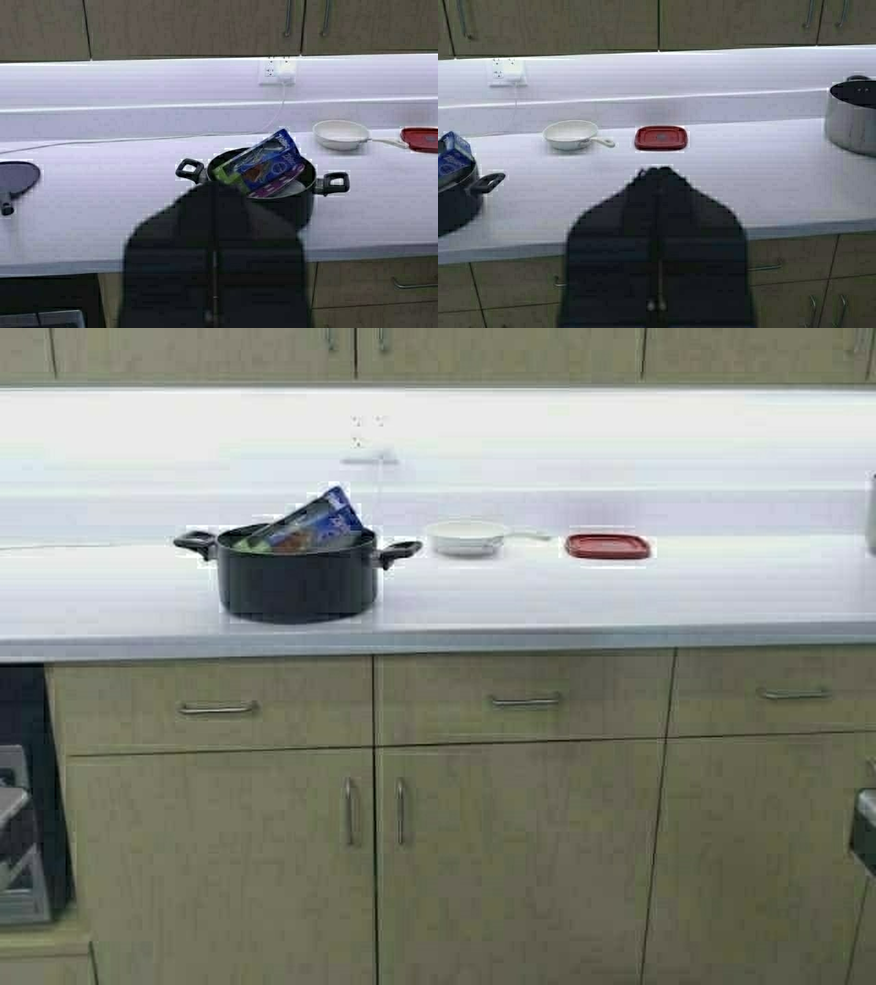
nearest pick (the surface at <477, 175>, the surface at <505, 170>) = the surface at <477, 175>
distance between the surface at <477, 175> and the surface at <505, 170> = 19.9 cm
